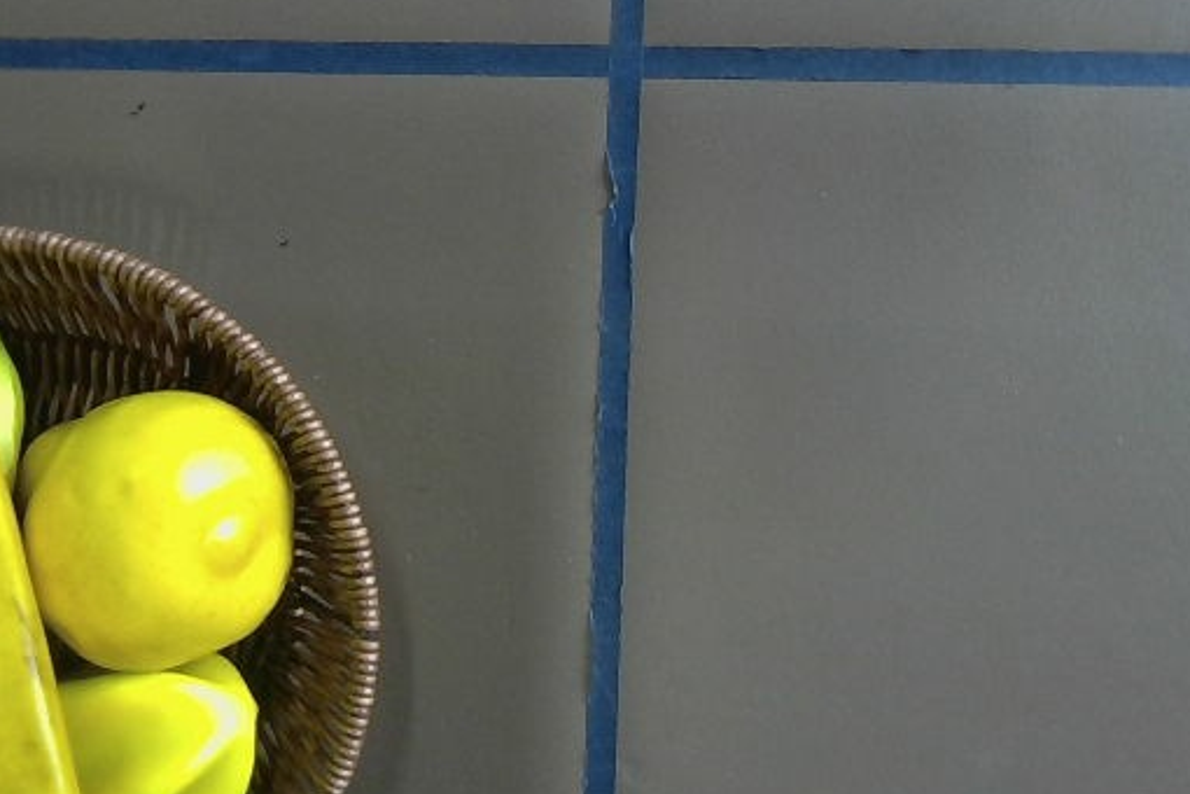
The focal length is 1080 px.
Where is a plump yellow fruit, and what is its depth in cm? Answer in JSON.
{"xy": [155, 496], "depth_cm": 28.4}
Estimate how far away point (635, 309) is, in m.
0.346
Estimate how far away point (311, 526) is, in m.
0.328
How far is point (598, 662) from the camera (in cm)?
35.4
